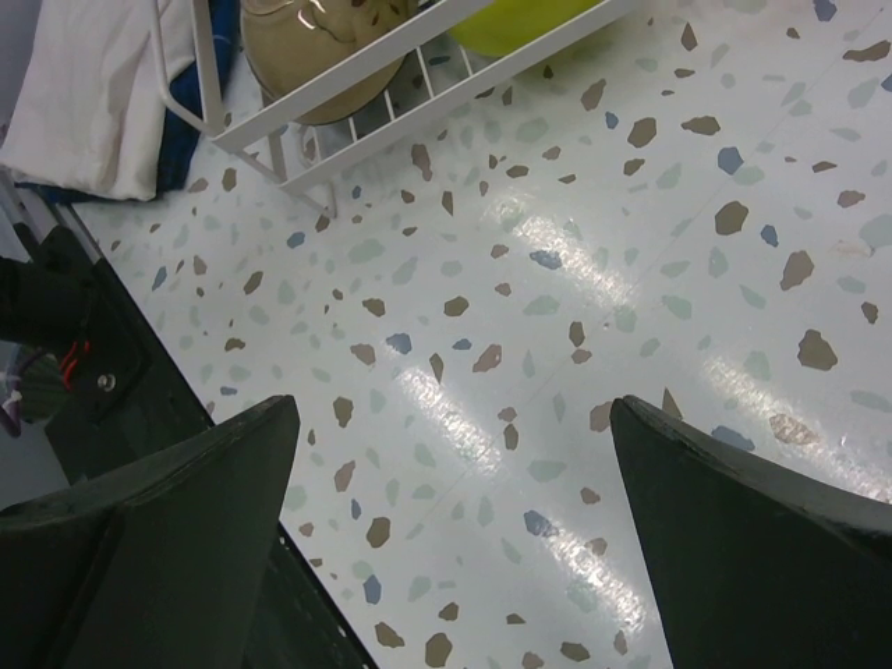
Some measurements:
Which way should the tan bowl at column 296, row 38 slide to get closer to the centre of the photo, left or right?
A. left
B. right
B
If the camera pans right, will the tan bowl at column 296, row 38 drift toward the middle of the frame?
A. yes
B. no
B
